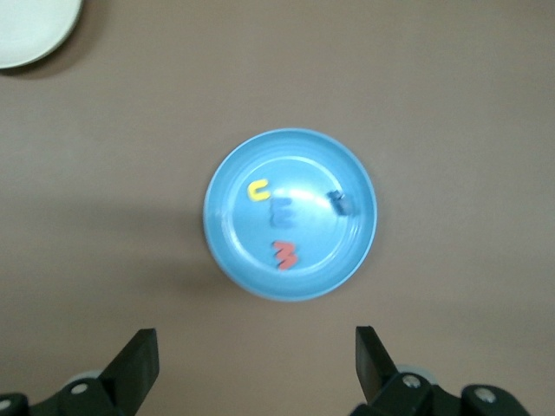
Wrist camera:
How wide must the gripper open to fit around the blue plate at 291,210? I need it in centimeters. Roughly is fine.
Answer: Roughly 20 cm.
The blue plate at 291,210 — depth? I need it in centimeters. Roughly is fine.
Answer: Approximately 40 cm.
